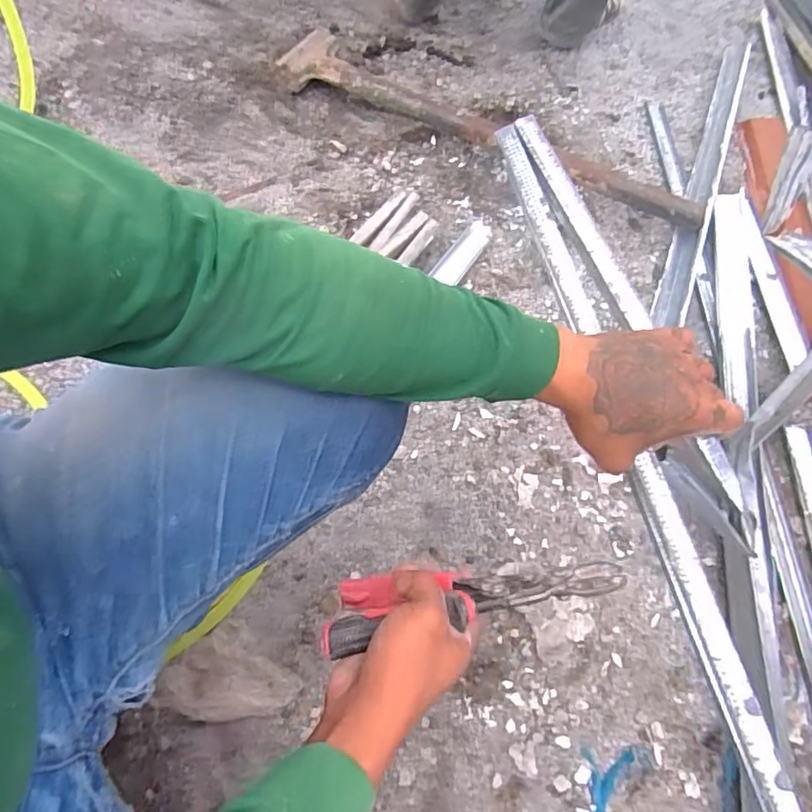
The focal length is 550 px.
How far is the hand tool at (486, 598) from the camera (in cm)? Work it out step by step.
Edge pixels: (321, 643), (621, 571)
True size across the line of sight ≈ 23.9 cm
Size in pixels = √((621 - 321)² + (643 - 571)²) = 309 px
Depth = focal length · true size / size in pixels = 550 · 23.9 / 309 = 42.5 cm
